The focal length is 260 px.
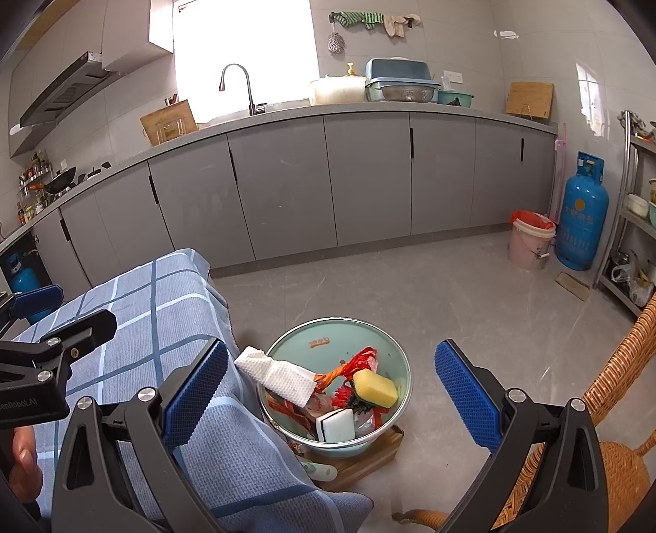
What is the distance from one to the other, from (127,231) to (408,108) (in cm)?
154.8

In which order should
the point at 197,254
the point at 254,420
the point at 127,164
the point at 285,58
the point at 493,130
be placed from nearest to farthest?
the point at 254,420
the point at 197,254
the point at 127,164
the point at 493,130
the point at 285,58

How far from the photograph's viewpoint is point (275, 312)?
106.2 cm

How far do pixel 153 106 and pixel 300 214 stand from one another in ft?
4.432

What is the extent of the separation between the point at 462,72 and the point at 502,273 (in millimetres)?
1515

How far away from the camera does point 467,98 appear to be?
1.133m

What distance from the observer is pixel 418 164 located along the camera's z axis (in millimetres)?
1137

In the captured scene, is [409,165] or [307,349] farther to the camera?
[409,165]

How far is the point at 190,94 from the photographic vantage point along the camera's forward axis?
121.7 cm

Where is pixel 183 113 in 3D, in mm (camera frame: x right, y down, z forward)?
(-877, -935, 1182)

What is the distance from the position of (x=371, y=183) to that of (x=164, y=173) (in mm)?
992

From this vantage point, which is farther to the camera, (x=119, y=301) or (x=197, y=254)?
(x=197, y=254)

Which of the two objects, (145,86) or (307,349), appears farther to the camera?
(145,86)

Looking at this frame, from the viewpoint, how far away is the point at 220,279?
132.6 cm

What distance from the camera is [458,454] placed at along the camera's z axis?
46.7cm

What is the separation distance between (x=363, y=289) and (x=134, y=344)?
95.9 centimetres

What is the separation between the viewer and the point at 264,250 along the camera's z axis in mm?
1267

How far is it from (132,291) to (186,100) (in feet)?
4.506

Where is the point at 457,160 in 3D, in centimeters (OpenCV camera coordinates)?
(67.0, -55.7, 114.0)

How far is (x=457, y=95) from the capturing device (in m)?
1.099

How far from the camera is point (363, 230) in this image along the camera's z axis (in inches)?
50.73

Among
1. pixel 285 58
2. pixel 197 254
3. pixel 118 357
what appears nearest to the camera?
pixel 118 357

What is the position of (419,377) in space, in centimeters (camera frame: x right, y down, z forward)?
(28.3, 34.3, 71.0)
